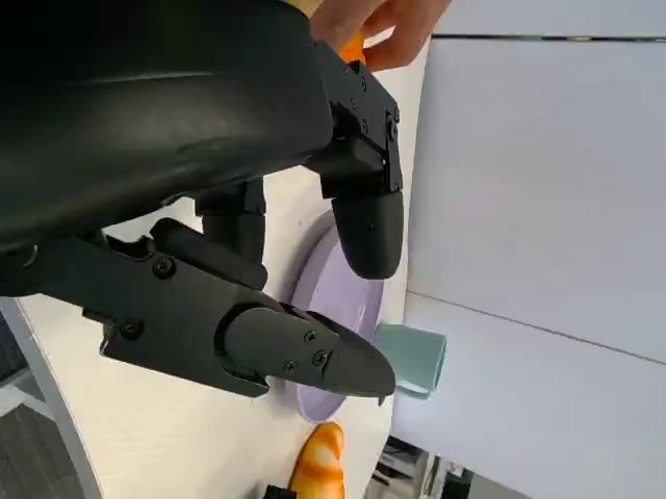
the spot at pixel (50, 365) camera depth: 16.4 cm.
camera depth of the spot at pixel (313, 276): 33.2 cm.
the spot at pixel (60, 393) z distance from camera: 17.2 cm.
